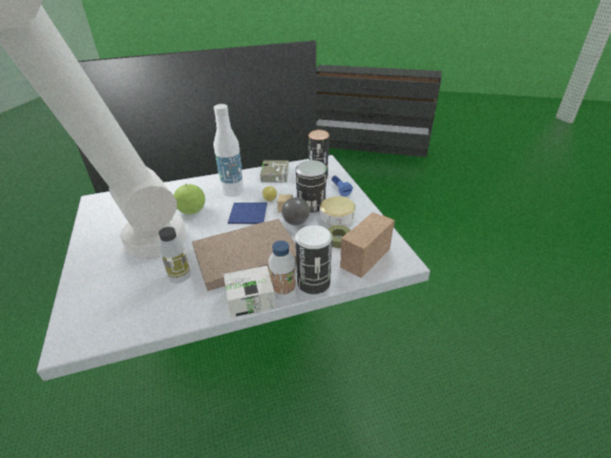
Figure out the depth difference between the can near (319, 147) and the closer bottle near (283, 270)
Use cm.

32.2 cm

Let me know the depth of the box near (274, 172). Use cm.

107.6 cm

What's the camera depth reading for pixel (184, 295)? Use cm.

74.6 cm

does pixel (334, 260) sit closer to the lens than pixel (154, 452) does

yes

